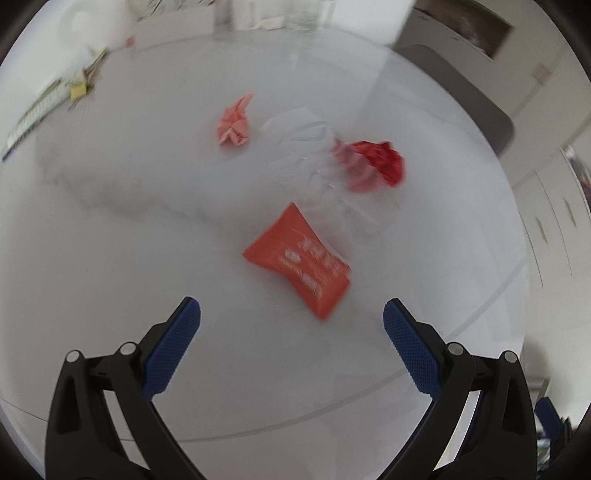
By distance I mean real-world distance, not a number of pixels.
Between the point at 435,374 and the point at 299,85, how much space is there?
1.161ft

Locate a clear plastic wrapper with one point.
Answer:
(314,155)

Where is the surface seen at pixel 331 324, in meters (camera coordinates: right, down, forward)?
(0.032, 0.065, 0.168)

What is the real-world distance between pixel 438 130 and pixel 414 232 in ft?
0.826

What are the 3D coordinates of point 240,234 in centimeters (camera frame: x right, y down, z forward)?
(-4.1, -0.5, 18.2)

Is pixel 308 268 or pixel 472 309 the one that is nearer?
pixel 308 268

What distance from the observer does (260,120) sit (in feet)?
0.769

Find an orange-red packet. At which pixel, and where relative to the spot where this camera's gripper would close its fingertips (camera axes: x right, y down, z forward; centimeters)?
(299, 261), offset (0.6, -2.1, 2.6)

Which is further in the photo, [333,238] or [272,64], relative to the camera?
[272,64]

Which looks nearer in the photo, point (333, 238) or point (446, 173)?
point (333, 238)

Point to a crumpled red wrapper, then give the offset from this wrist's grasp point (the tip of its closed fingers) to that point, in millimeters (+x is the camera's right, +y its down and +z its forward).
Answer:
(377, 163), offset (80, -107, 62)

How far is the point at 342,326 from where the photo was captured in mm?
169

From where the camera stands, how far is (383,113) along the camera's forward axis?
286mm

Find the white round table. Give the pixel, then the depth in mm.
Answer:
(148, 281), 155 mm

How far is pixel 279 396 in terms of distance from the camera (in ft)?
0.466

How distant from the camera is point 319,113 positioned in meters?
0.256

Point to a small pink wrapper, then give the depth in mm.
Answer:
(235,124), 200 mm

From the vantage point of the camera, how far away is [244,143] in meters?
0.218

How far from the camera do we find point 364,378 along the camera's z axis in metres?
0.155

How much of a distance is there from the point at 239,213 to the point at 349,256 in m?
0.101

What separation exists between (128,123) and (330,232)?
28.2 centimetres

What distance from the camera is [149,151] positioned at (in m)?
0.197
